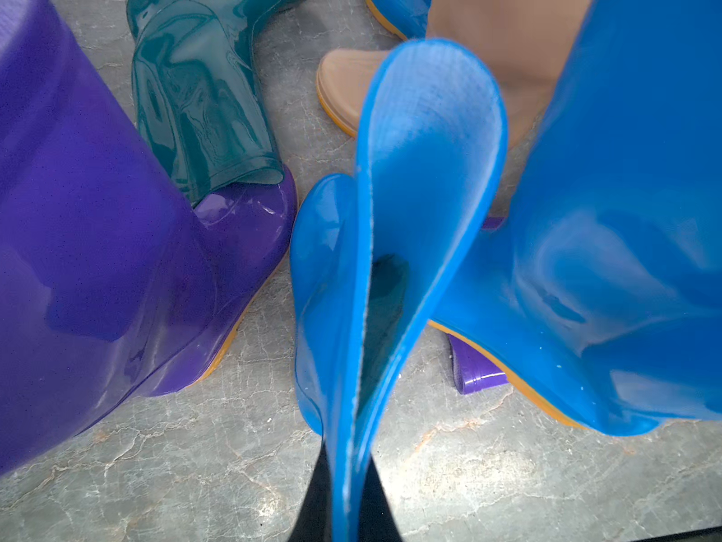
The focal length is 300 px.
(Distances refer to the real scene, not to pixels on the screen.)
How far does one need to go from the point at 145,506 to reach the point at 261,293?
21.4 centimetres

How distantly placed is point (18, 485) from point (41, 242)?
1.118 feet

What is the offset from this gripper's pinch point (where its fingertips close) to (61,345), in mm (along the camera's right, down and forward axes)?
(-113, -24, 17)

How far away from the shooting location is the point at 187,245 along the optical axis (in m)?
0.191

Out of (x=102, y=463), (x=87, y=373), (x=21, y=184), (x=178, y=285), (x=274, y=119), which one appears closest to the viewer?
(x=21, y=184)

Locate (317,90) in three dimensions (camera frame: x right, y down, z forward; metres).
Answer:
(-0.052, -0.201, 0.360)

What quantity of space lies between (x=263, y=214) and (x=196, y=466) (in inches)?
9.41

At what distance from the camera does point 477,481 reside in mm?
312

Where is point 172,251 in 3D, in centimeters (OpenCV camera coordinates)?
(-11.3, -1.1, 17.4)

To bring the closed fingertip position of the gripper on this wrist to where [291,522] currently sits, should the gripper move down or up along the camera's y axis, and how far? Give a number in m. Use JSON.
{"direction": "down", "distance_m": 0.175}

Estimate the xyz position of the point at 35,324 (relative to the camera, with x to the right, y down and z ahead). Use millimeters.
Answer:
(-112, 17, 98)

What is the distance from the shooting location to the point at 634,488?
32.8 cm

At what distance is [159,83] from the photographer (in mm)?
304

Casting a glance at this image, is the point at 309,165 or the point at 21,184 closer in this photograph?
the point at 21,184

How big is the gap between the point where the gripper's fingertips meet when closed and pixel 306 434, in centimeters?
23.7

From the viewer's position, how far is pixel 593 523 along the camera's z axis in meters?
0.316

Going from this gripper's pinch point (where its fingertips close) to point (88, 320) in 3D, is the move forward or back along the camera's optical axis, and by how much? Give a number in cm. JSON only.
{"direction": "forward", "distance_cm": 2.7}

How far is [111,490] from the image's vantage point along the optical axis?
0.891 ft

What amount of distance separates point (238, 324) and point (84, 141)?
22.4 cm

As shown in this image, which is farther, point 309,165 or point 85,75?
point 309,165

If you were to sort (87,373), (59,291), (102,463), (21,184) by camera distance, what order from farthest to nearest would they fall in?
(102,463) → (87,373) → (59,291) → (21,184)

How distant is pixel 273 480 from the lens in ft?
0.951

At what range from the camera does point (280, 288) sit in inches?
12.95

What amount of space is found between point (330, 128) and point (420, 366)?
0.284 metres

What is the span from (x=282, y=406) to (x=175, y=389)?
0.101m

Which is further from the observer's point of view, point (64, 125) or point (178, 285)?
point (178, 285)

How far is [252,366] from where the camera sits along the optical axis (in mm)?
309
